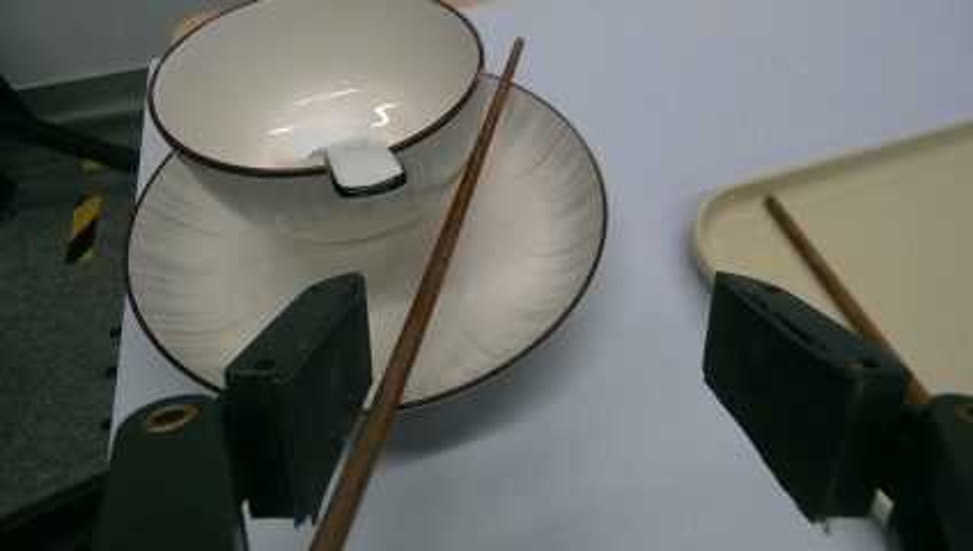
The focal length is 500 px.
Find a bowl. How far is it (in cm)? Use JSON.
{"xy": [320, 97], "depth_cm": 21.8}
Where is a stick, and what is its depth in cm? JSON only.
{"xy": [363, 455], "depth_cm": 13.1}
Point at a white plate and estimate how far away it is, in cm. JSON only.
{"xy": [216, 274], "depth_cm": 19.9}
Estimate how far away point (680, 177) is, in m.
0.244
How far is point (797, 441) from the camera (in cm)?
7.5
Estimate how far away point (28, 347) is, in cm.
92.2
